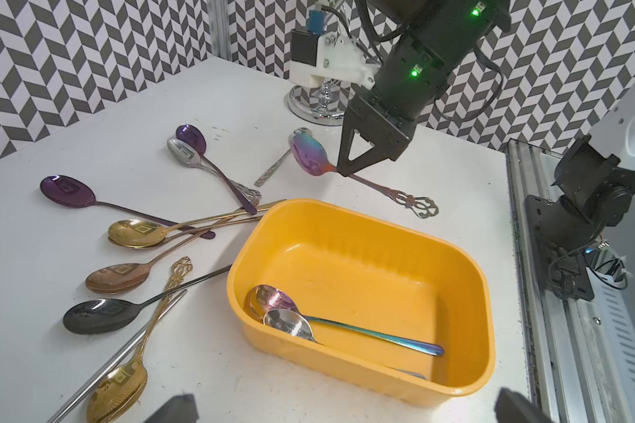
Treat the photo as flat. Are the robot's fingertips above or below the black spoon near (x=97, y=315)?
In the photo, the robot's fingertips are below the black spoon near (x=97, y=315).
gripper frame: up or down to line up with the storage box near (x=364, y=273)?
Move down.
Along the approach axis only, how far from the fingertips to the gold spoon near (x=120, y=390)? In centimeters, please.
10.5 centimeters more.
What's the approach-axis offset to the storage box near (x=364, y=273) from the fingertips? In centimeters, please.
Roughly 25.3 centimeters ahead of the tips.
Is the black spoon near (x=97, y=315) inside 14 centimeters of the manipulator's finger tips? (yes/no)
No.
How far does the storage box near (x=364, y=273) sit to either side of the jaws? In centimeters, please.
Just about 4.7 centimeters to the right.
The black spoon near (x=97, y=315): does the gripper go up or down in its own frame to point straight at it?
Move down.
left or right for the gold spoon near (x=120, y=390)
Left!
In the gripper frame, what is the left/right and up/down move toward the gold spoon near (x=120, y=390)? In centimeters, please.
The gripper should go 16.6 centimeters to the left and 14.0 centimeters down.
